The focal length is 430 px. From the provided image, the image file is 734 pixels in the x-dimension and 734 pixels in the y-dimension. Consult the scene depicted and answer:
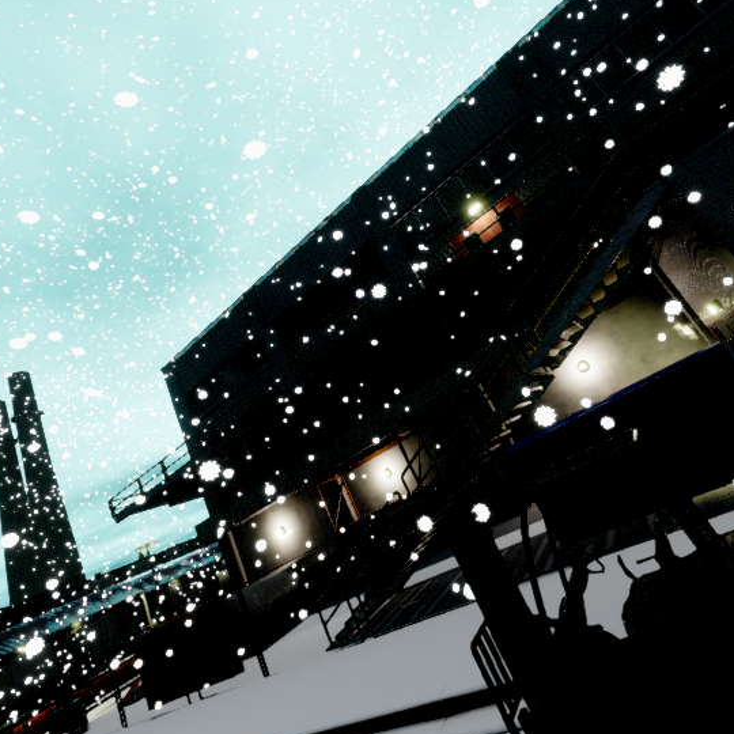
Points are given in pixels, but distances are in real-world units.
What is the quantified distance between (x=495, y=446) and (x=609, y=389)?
6.11m

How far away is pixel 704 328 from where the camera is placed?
12.8 m

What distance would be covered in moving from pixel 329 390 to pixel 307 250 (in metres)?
7.05

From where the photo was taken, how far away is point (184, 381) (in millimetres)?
26516

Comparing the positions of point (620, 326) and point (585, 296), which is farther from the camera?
point (620, 326)

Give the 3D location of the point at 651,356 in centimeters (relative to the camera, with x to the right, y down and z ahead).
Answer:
(933, -36, 1374)

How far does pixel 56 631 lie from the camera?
154ft

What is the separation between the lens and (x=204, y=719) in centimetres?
1031

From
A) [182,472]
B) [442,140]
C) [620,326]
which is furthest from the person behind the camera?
[182,472]

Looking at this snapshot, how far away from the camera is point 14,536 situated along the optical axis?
2.90 metres

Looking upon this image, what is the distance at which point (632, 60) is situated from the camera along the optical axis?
13.9m

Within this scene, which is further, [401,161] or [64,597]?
[64,597]

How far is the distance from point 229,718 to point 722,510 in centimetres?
1001

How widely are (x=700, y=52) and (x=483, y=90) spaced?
7250 millimetres

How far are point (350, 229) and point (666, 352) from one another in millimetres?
13787

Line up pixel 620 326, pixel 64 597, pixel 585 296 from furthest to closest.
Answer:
pixel 64 597 → pixel 620 326 → pixel 585 296

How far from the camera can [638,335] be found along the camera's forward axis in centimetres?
1393

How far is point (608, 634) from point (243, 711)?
27.2ft

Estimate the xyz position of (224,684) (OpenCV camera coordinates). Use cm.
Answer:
(-406, 909, 1344)

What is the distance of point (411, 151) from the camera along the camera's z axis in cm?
1837

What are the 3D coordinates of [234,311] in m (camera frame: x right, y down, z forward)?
(-7.27, -3.12, 24.26)

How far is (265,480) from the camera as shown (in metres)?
23.0
